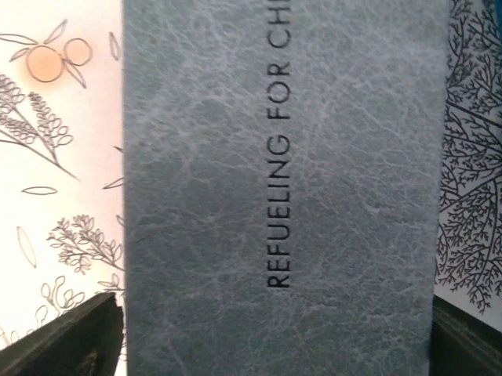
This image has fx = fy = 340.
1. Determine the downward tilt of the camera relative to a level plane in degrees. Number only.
85
